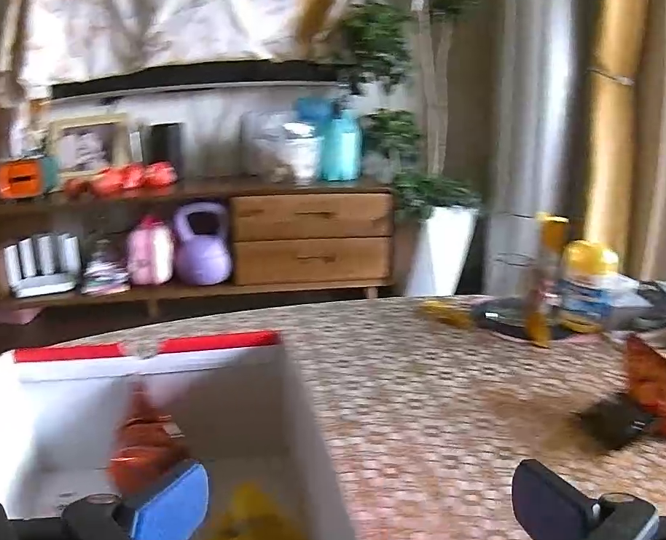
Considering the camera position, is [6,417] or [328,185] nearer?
[6,417]

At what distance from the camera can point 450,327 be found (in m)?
0.649

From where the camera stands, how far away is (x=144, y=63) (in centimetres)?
164.7

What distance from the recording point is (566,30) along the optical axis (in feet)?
5.056

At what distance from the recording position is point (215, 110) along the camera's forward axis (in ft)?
6.187

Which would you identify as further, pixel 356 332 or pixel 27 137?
pixel 27 137

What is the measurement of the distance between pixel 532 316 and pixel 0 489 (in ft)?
1.839

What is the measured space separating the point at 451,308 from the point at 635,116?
51.47 inches

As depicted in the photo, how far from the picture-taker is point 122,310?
1861 millimetres

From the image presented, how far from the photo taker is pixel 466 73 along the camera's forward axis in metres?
1.791

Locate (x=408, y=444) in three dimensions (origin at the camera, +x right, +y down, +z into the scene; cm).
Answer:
(6.0, 14.0, 42.2)

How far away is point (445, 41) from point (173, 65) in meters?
0.915

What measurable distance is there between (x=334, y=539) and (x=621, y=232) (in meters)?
1.694

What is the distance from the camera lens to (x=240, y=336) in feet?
1.221

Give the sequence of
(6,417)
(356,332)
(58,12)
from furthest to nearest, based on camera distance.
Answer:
(58,12) → (356,332) → (6,417)

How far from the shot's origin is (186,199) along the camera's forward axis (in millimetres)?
1687

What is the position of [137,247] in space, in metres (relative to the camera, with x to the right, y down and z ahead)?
(-0.617, -0.081, 1.657)

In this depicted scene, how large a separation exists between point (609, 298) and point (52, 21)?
186.4 cm

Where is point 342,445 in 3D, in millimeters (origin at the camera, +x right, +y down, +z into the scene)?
(7, 139, 420)

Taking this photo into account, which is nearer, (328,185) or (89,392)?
(89,392)

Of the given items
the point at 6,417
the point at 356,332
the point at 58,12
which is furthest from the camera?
the point at 58,12

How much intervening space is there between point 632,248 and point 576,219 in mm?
212

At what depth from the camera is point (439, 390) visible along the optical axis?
0.506 m
